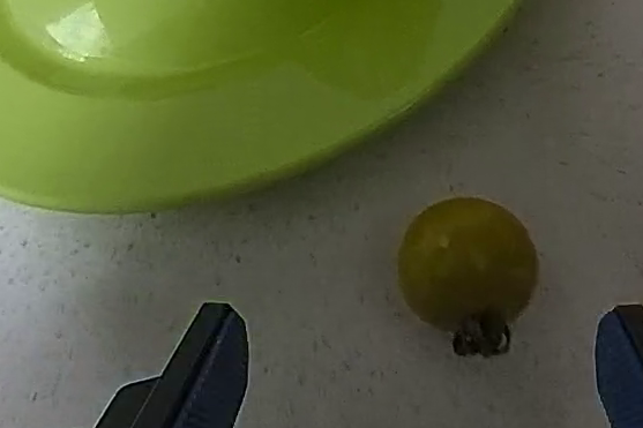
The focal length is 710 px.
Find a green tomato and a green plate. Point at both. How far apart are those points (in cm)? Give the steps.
Green tomato: pixel (464, 257), depth ≈ 13.6 cm
Green plate: pixel (163, 49), depth ≈ 17.9 cm
Gap in the image plane ≈ 9.0 cm
Depth gap = 17.9 - 13.6 = 4.3 cm
Total distance = √(gap in the image plane² + depth gap²) = √(9.0² + 4.3²) = 10.0 cm
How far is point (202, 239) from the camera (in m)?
0.16
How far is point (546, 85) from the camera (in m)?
0.18
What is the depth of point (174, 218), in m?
0.16
